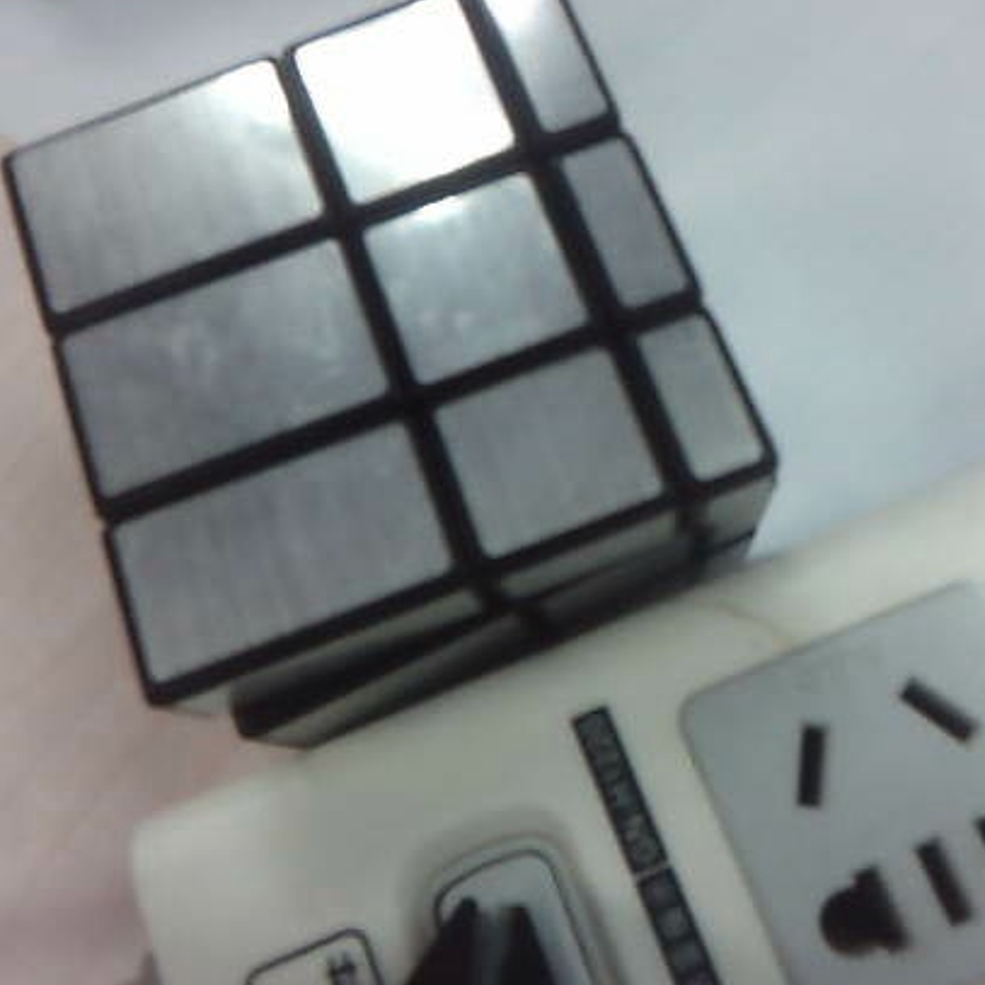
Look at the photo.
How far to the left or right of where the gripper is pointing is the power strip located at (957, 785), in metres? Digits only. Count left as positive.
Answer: -0.04
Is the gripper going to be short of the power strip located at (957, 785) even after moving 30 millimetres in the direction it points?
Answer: No
